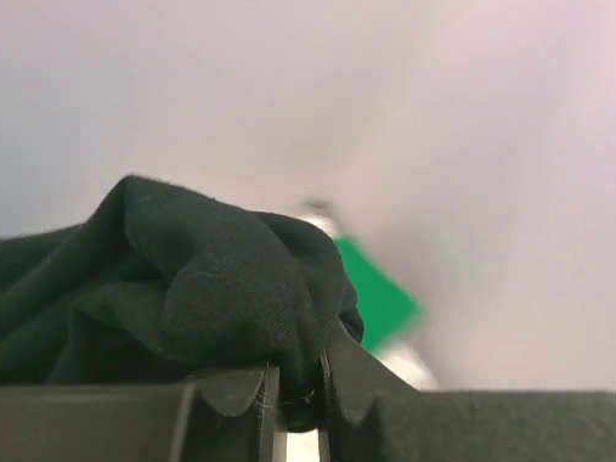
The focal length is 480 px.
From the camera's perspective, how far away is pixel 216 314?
3.69 inches

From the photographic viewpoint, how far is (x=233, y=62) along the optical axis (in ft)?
1.974

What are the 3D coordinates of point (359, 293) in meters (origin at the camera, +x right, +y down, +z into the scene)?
(0.082, 0.101, 0.766)

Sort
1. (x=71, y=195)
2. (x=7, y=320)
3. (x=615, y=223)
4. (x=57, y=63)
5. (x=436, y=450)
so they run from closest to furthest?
(x=436, y=450) → (x=7, y=320) → (x=57, y=63) → (x=615, y=223) → (x=71, y=195)

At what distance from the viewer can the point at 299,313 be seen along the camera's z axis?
10.1cm

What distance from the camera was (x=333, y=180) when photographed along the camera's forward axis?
3.069 feet

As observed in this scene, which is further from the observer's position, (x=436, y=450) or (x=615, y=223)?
(x=615, y=223)

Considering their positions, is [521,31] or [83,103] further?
[521,31]

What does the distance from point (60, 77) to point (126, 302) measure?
46.3cm

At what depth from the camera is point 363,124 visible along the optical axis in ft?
2.796

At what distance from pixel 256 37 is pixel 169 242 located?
0.533 meters

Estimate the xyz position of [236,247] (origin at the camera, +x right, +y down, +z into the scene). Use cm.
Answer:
(-1.6, 0.4, 10.5)

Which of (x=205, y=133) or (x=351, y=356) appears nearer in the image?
(x=351, y=356)

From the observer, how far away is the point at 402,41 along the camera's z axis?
74.9 cm

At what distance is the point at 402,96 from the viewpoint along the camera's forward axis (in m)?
0.785

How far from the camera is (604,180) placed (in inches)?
23.02

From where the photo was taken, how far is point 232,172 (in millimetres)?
778

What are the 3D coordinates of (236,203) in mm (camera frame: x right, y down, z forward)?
(-129, -49, 860)

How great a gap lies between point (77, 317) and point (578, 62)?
0.646 meters

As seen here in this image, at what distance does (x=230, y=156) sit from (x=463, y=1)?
0.404 metres

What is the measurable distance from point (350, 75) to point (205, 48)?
10.36 inches

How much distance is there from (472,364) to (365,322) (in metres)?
0.194

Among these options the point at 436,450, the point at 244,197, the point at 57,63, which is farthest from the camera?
the point at 244,197
